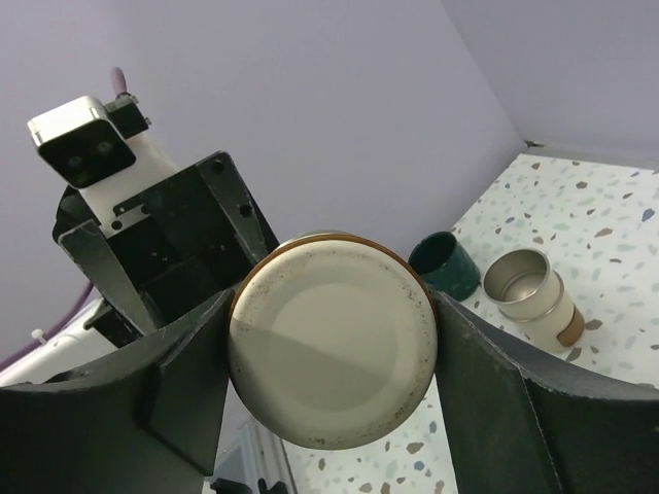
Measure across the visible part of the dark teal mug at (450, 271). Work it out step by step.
True size ≈ 11.7 cm
Opposite edges: (422, 240), (471, 294)
Size in pixels = √((471 − 422)² + (294 − 240)²) = 73 px
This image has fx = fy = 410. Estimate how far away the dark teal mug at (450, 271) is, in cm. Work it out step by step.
Depth = focal length × true size / size in pixels = 410 × 11.7 / 73 = 65.7 cm
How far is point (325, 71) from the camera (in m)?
0.656
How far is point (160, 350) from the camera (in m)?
0.089
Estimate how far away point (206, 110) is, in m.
0.617
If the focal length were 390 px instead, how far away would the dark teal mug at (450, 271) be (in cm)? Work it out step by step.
Depth = focal length × true size / size in pixels = 390 × 11.7 / 73 = 62.5 cm
